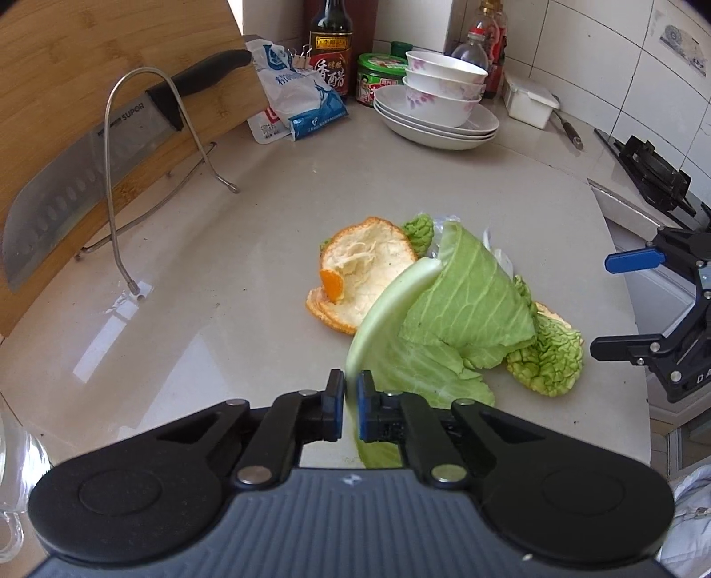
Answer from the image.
Quick one: depth of the countertop @ (187, 311)? (in inches)
Answer: Approx. 8.4 in.
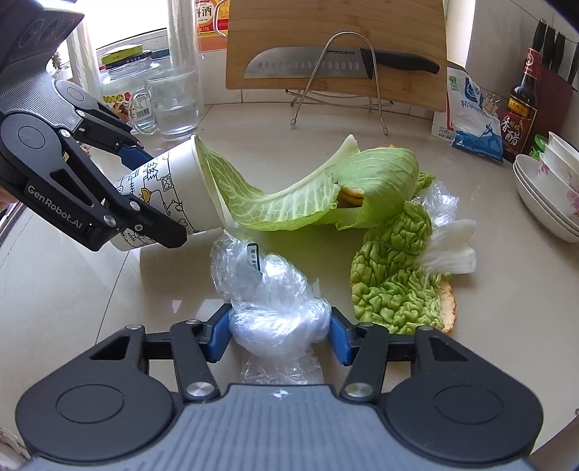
Quick one: depth of the black handle @ (405, 61)? (in inches)
Answer: Approx. 11.6 in.
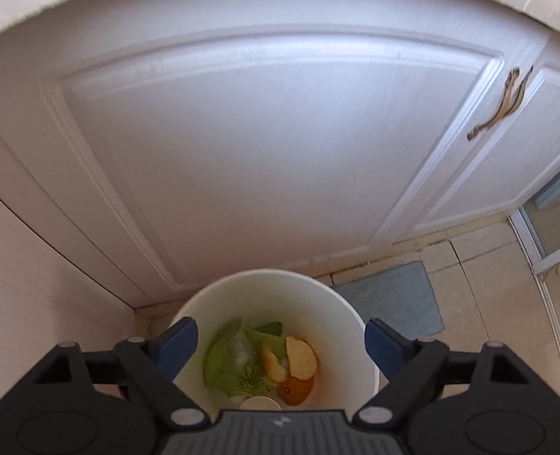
Quick one: depth of the floor @ (495, 302)? (in inches)
Answer: Approx. 34.5 in.
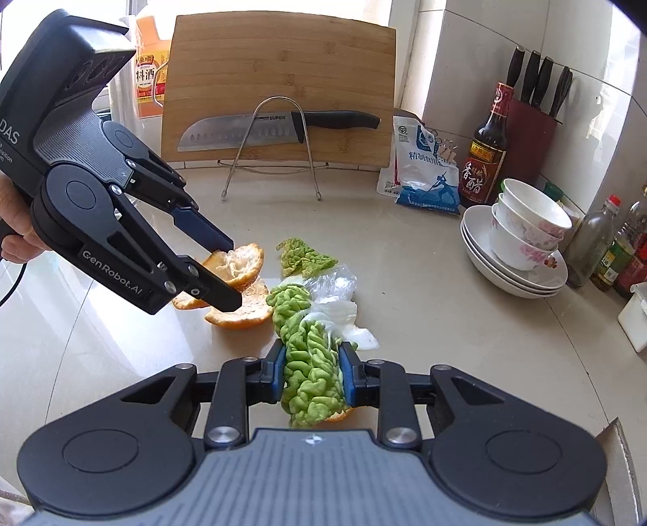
Quick one: depth of the crinkled green cabbage leaf @ (311, 364)? (in inches)
Answer: Approx. 4.7 in.
